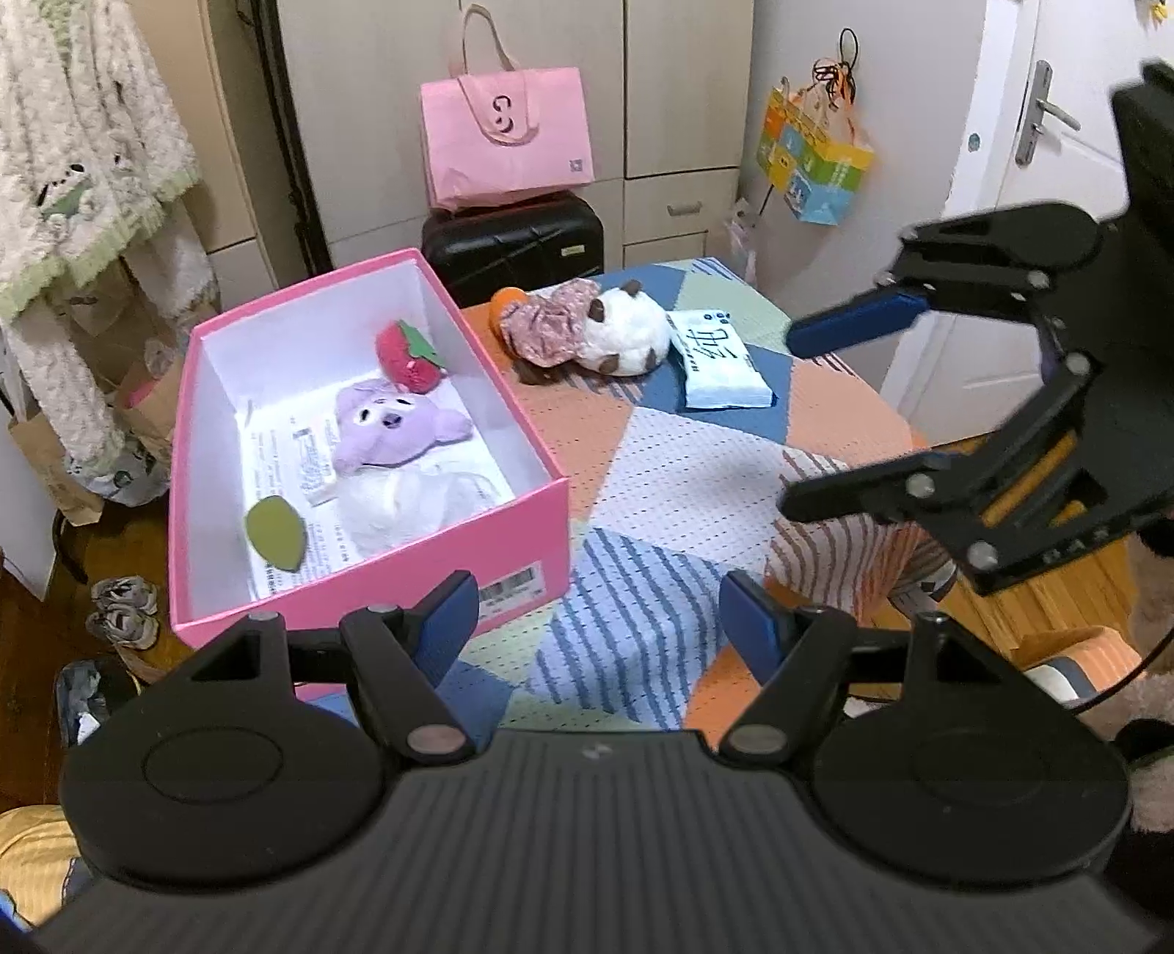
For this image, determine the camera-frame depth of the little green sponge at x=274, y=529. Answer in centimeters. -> 31.1
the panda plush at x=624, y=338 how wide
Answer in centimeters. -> 7.2
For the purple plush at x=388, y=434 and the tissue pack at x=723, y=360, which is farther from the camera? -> tissue pack
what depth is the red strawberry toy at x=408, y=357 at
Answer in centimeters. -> 41.3
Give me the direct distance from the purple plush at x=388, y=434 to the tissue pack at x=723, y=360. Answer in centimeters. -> 26.8
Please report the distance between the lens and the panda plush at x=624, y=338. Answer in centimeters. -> 41.5
